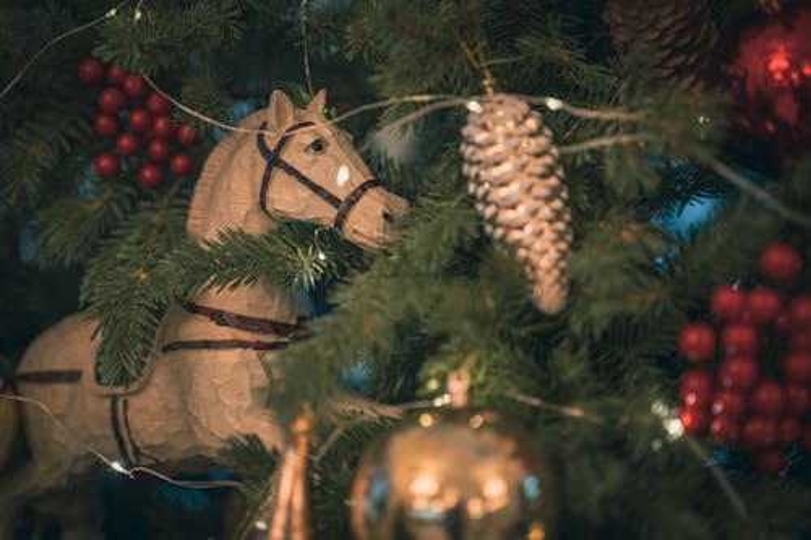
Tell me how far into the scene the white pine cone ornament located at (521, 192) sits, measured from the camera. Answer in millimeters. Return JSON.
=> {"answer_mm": 621}
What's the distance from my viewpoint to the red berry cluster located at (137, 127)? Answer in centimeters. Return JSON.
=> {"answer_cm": 81.1}
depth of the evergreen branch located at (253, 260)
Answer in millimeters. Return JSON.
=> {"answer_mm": 715}
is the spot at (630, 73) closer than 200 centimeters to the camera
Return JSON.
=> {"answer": true}
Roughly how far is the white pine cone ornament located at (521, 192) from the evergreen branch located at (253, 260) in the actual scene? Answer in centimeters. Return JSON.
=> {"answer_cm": 15.2}
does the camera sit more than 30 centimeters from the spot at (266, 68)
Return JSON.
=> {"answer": true}
